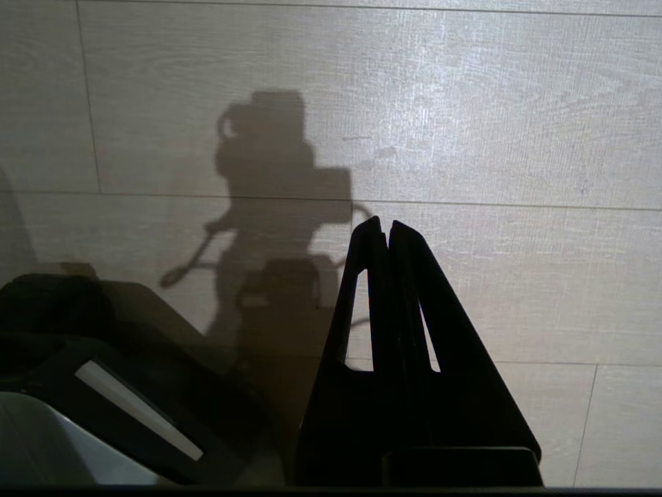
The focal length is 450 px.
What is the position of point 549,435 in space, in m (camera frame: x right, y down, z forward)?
(0.296, 0.254, 0.583)

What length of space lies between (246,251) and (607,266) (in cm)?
43.0

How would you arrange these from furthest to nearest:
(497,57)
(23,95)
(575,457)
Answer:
(575,457) > (23,95) > (497,57)

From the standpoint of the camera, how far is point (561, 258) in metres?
0.51

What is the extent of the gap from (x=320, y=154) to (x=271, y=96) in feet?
0.26

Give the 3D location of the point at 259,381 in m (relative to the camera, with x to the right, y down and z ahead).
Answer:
(-0.091, 0.171, 0.576)

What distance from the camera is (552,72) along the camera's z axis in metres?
0.45

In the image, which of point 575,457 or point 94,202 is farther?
point 575,457

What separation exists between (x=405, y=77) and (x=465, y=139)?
92 mm

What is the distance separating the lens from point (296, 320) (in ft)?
1.80

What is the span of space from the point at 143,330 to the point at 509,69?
52.3cm

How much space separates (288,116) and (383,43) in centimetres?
12.5

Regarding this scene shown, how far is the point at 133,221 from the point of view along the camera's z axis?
527 mm

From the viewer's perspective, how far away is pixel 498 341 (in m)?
0.55

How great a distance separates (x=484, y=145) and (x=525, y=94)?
0.07 meters

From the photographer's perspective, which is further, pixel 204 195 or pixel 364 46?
pixel 204 195

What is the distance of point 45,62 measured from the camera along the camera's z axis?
1.588ft

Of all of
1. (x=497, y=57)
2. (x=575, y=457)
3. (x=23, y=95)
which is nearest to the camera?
(x=497, y=57)

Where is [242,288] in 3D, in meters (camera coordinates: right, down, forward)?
(-0.106, 0.048, 0.542)

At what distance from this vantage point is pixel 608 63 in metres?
0.45

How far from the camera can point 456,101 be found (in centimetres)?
46.8

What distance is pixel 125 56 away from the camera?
47.8 centimetres
